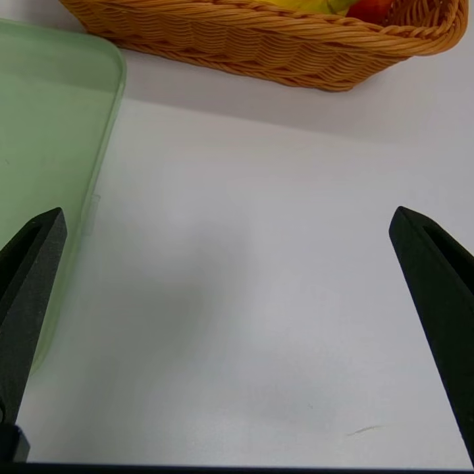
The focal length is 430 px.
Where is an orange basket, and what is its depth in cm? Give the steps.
Pixel: (243, 37)
Opposite edges: (117, 45), (455, 45)
Apparent size = 455 - 117 = 338 px
True size: about 23.3 cm
Depth = focal length * true size / apparent size = 430 * 23.3 / 338 = 29.6 cm
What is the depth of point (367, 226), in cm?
30.1
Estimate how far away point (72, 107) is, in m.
0.319
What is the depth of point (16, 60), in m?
0.330
